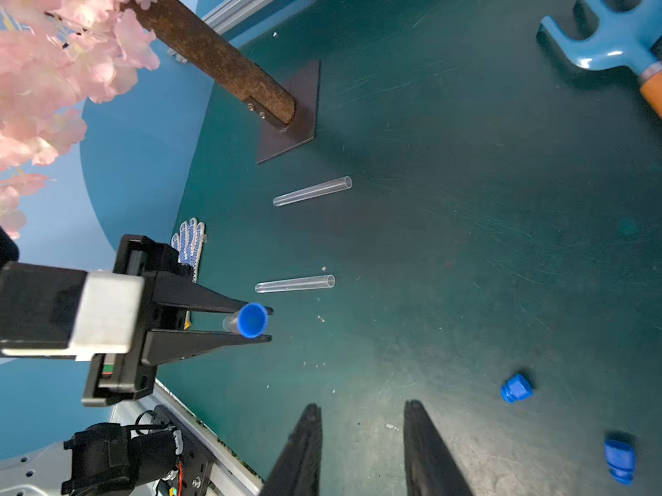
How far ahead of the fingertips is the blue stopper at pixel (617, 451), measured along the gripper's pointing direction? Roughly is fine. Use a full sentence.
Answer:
Ignoring sideways offset, the blue stopper at pixel (617, 451) is ahead of the fingertips along the tool axis by 6 centimeters.
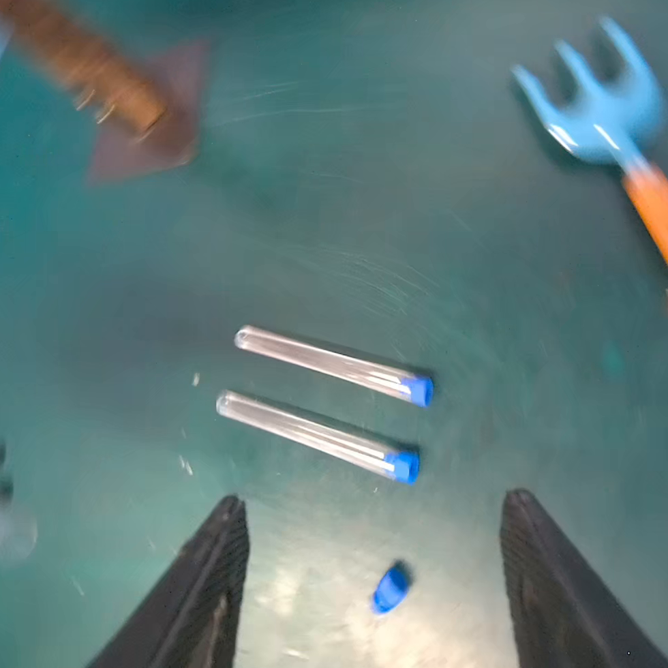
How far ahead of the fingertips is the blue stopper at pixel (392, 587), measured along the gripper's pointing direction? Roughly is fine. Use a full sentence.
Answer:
Ignoring sideways offset, the blue stopper at pixel (392, 587) is ahead of the fingertips along the tool axis by 10 centimeters.
